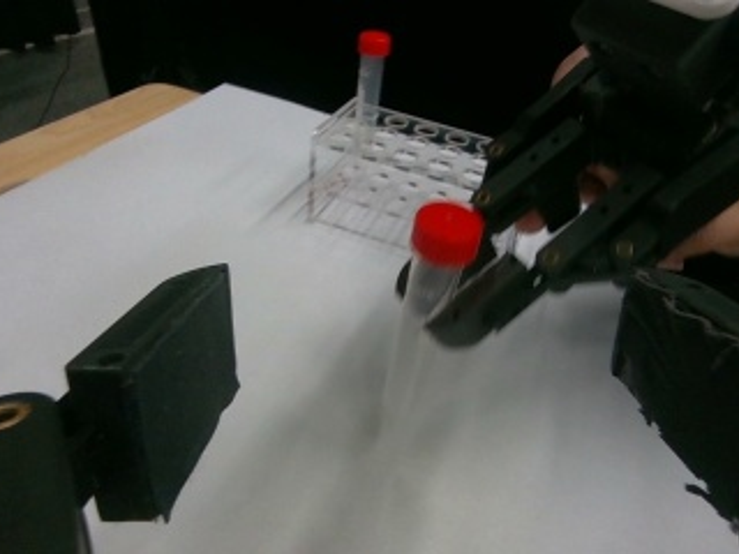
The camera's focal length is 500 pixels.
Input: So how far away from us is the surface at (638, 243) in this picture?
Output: 156 millimeters
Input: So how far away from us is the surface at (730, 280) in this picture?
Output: 225 millimeters
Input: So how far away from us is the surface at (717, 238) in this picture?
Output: 188 millimeters
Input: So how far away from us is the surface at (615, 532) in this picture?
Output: 231 millimeters
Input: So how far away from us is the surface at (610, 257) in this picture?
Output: 159 millimeters
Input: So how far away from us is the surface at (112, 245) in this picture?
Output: 341 millimeters
